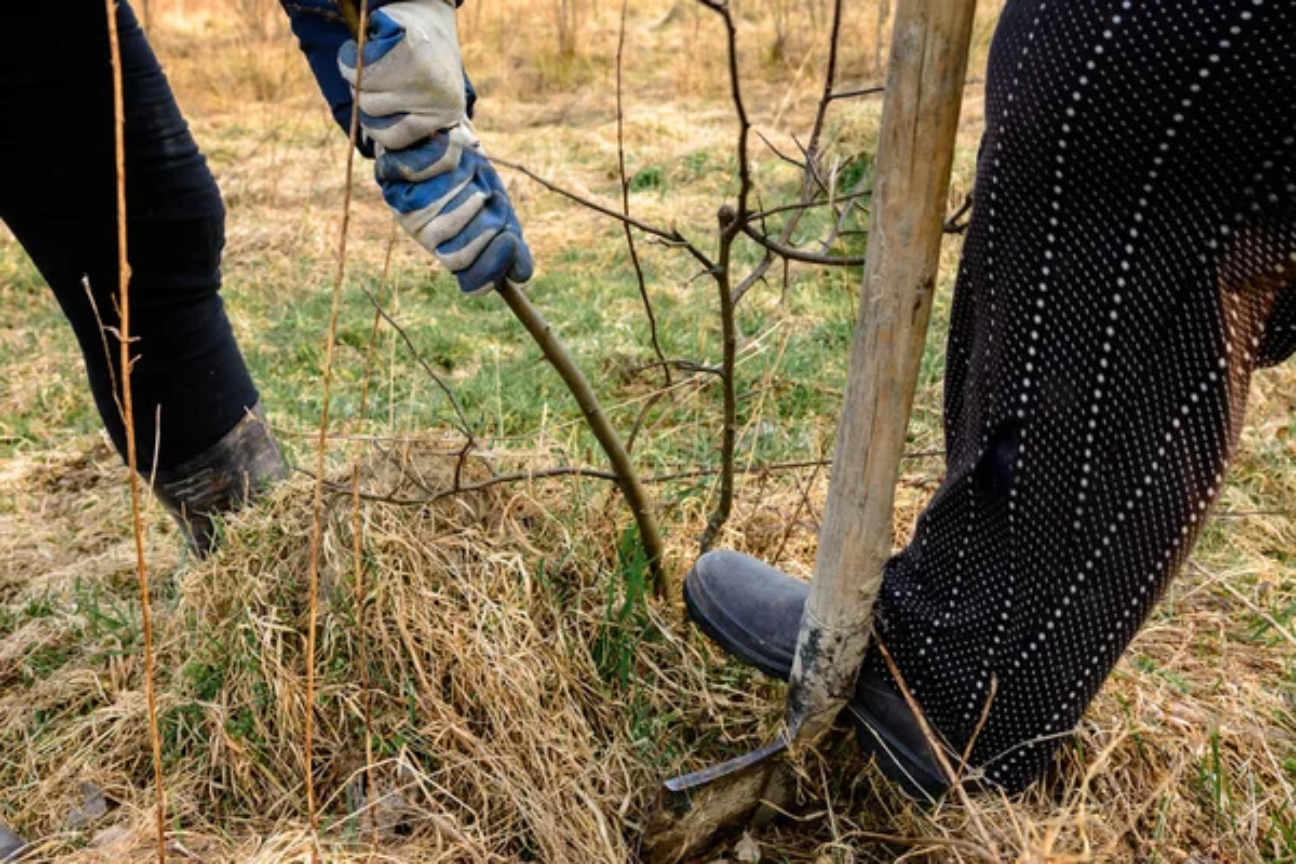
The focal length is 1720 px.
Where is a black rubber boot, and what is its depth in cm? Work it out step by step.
Pixel: (772, 649)
Opposite edges: (696, 562), (947, 787)
Size in pixels = √((947 - 696)² + (787 - 562)²) = 337 px
Actual size ≈ 26.0 cm
Depth = focal length · actual size / size in pixels = 1720 · 26.0 / 337 = 132.7 cm
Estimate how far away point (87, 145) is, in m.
1.433
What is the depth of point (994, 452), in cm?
114.1
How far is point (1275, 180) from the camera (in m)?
1.027
